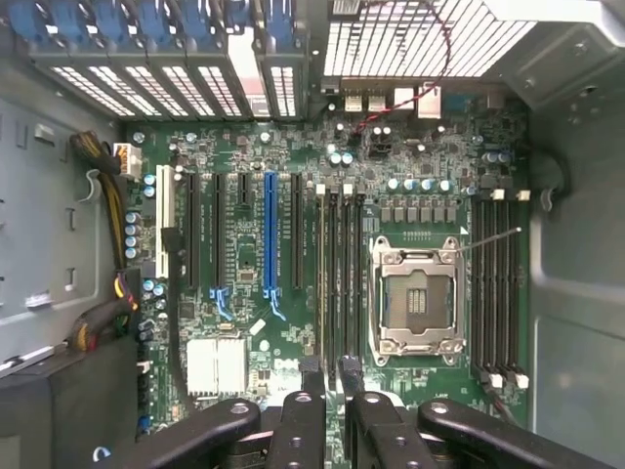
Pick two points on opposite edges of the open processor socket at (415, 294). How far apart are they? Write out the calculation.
True size ≈ 8.4 cm
Edges: (415, 248), (417, 354)
Size in pixels = √((417 − 415)² + (354 − 248)²) = 106 px
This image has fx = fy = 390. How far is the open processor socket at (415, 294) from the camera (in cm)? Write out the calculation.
Depth = focal length × true size / size in pixels = 390 × 8.4 / 106 = 30.9 cm
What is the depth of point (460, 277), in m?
0.305
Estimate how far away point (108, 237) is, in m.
0.291
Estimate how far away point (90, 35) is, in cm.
19.2
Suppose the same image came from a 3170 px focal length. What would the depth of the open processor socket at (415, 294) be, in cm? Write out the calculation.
Depth = focal length × true size / size in pixels = 3170 × 8.4 / 106 = 251.2 cm
